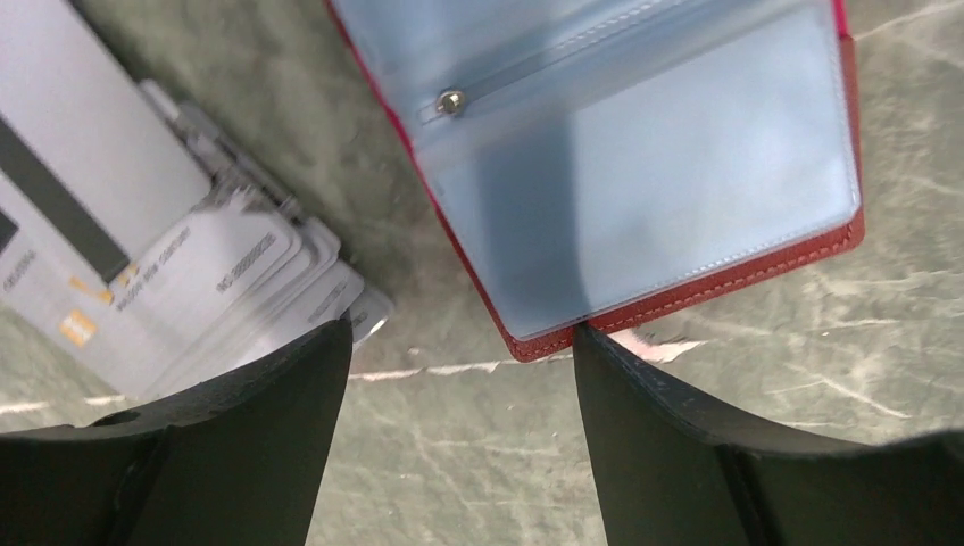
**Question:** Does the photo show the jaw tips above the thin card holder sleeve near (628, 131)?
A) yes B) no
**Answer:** B

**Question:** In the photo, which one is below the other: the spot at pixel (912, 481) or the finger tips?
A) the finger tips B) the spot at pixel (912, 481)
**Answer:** B

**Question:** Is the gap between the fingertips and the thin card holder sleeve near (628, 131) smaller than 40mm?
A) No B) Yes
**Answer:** A

